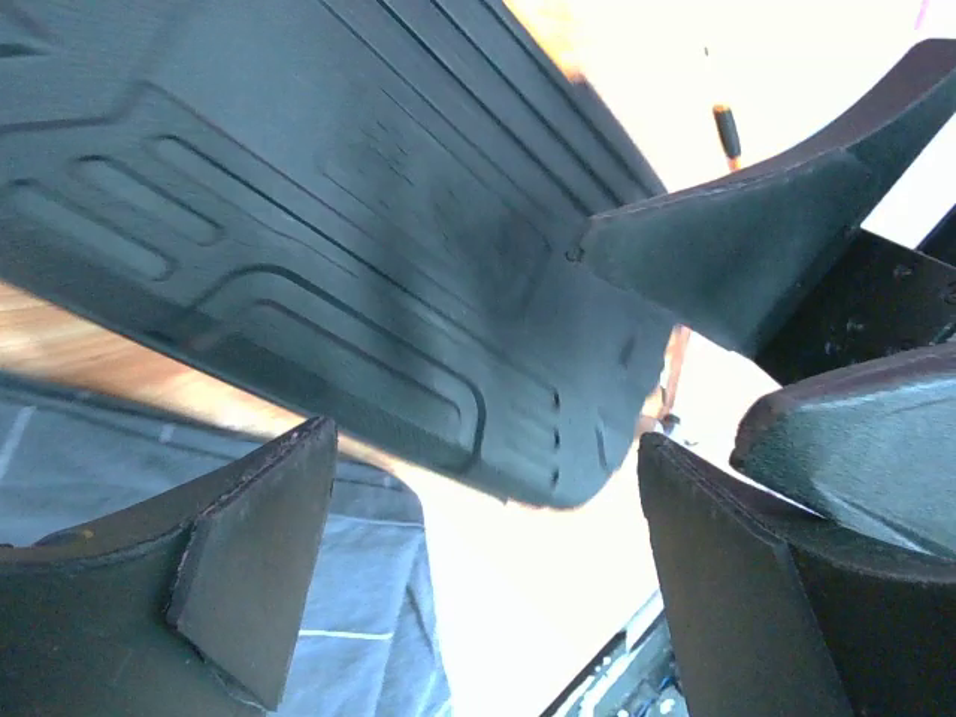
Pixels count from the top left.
1. distance camera the fabric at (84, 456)
Answer in mm. A rough figure will do. Leave out the unit.
178
2. Lateral offset, tool tip to the fabric, in mm? A rough figure will do. Leave out the unit. Count right as positive.
-124
